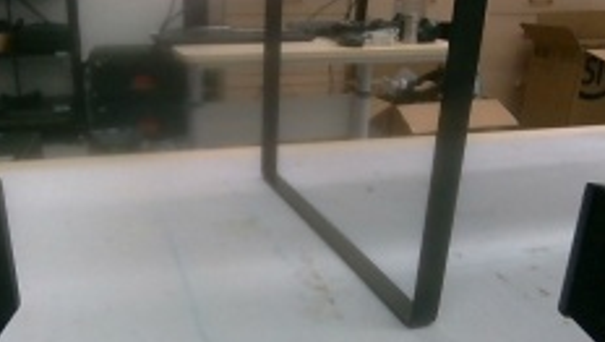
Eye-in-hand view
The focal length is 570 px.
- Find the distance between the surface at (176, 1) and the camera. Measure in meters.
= 3.028
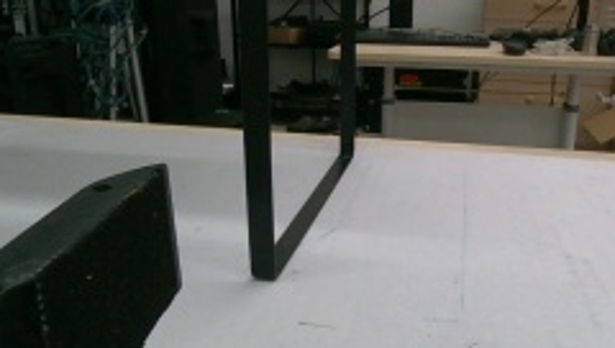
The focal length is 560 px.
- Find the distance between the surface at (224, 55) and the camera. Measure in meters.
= 3.335
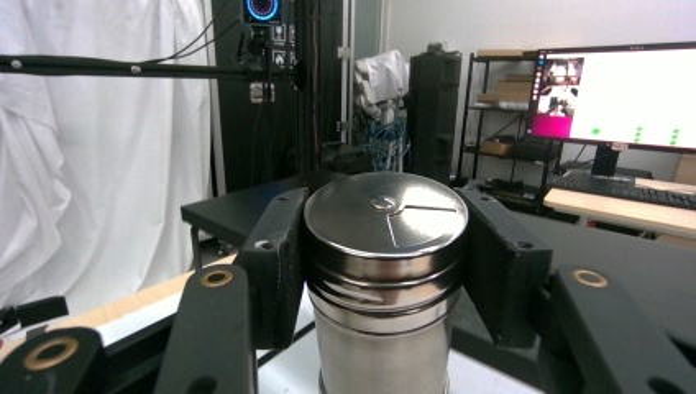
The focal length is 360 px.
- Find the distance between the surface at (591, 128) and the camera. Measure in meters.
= 1.364
